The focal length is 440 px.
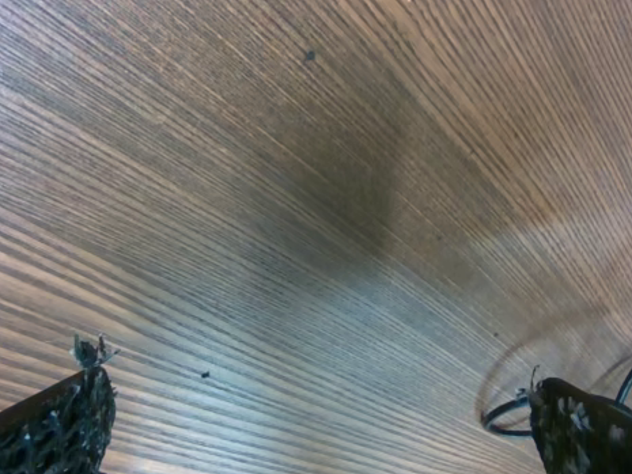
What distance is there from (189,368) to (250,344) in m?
0.030

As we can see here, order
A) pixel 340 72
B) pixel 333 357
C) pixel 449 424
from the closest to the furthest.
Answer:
1. pixel 340 72
2. pixel 333 357
3. pixel 449 424

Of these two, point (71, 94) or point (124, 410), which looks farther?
point (124, 410)

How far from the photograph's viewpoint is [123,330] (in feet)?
0.598

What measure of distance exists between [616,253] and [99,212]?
0.274 metres

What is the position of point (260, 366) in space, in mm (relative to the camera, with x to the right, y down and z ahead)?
(-27, 63, 217)

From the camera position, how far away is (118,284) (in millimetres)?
170

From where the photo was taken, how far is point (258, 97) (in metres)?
0.148

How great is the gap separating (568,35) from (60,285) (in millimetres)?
216

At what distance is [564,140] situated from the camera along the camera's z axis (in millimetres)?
197

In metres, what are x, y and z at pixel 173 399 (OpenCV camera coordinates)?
(-0.068, 0.078, 0.212)

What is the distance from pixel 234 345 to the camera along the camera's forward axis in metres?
0.205

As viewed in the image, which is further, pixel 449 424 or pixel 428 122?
pixel 449 424

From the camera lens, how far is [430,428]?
0.299m

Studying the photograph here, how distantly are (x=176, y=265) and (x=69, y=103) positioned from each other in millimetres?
67

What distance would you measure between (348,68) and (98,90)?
8.0 cm

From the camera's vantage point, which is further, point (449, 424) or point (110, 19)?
point (449, 424)

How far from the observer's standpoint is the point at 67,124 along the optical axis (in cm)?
13.6

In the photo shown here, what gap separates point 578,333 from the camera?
291 mm

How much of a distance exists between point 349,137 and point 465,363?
175 mm

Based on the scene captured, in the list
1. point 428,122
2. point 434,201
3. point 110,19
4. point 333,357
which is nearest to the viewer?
point 110,19

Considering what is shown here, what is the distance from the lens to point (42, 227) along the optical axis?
151 mm

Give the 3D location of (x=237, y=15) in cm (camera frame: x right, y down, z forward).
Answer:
(-2.4, -6.7, 13.3)
